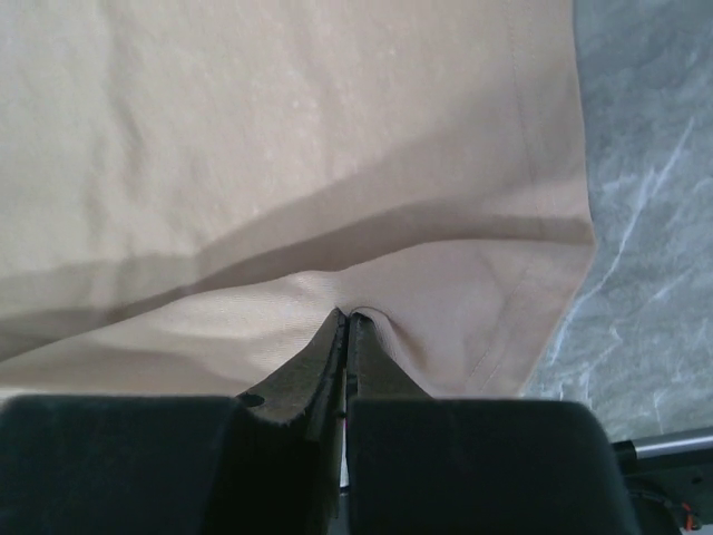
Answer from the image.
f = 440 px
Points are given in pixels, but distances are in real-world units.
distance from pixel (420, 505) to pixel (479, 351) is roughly 7.4 in
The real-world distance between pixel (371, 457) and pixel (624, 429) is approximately 11.5 in.
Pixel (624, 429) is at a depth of 10.3 in.
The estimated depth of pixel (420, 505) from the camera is 1.1 in.
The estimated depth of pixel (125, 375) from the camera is 9.0 in.
